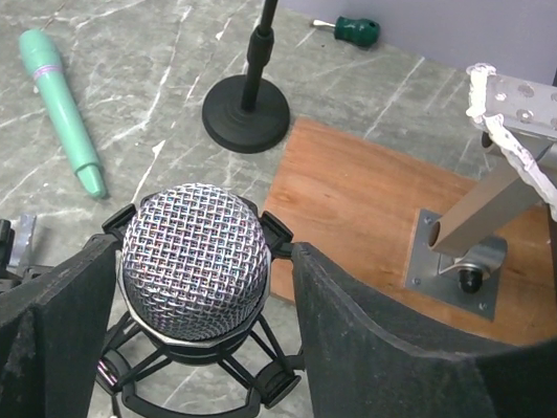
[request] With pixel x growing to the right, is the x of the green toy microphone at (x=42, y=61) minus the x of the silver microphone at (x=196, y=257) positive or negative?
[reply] negative
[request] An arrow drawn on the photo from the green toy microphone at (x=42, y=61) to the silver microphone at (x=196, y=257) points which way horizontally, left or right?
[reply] right
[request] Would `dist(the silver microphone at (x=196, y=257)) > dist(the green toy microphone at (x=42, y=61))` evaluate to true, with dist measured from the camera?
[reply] no
